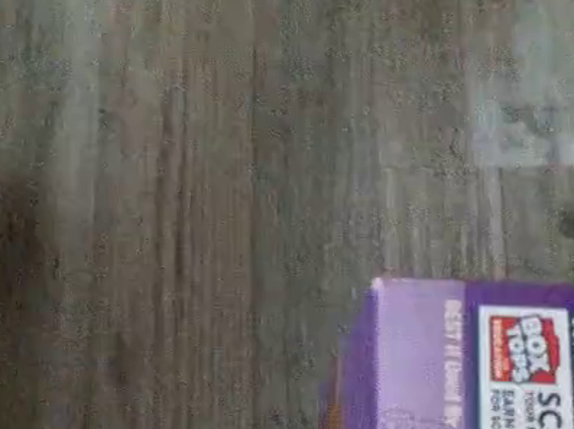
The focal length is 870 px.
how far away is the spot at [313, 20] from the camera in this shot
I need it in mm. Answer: 591 mm
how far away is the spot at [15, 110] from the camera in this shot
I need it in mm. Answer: 584 mm
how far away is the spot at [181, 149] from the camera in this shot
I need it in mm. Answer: 569 mm
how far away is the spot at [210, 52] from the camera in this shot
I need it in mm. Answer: 588 mm
